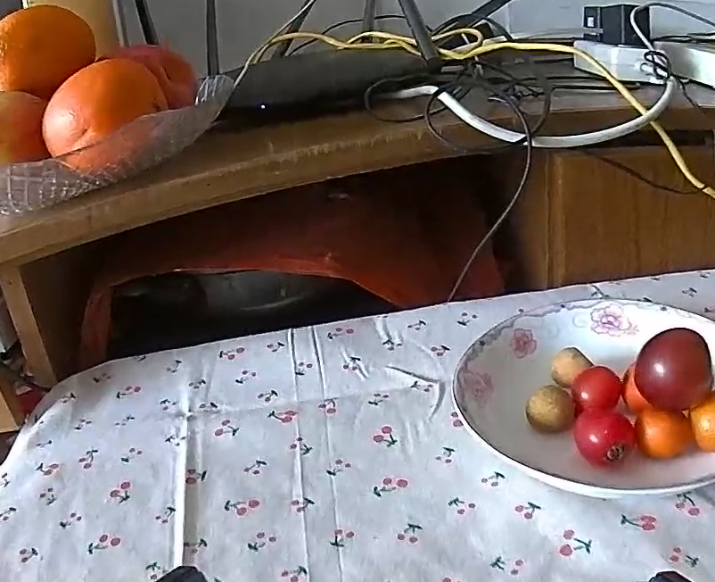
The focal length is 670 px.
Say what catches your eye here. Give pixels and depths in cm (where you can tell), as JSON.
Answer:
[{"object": "large dark tomato", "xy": [673, 368], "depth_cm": 29.7}, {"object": "white flowered bowl", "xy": [493, 417]}, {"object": "cherry-print tablecloth", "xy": [332, 516], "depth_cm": 32.4}, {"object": "glass dish", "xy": [65, 171]}, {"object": "router", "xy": [332, 69], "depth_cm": 57.5}]

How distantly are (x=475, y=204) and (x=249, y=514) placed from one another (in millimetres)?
421

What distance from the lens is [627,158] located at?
0.453 m

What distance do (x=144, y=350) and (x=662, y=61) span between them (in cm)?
51.1

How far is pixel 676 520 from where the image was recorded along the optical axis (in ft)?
0.920

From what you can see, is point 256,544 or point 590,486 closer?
point 590,486

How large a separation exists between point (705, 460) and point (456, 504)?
13.3cm

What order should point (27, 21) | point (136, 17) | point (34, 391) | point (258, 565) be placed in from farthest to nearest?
point (136, 17)
point (34, 391)
point (27, 21)
point (258, 565)

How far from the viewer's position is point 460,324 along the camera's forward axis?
0.456m

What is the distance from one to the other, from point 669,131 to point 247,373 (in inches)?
14.15

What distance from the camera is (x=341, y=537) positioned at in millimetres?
309

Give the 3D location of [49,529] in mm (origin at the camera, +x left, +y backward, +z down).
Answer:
(179, -333, 127)

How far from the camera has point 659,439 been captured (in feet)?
0.992

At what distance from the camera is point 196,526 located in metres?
0.327

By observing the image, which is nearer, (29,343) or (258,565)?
(258,565)

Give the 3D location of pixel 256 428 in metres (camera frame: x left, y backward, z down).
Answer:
(0.062, -0.396, 0.082)

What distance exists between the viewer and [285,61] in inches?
24.73

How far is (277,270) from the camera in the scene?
50.2 centimetres
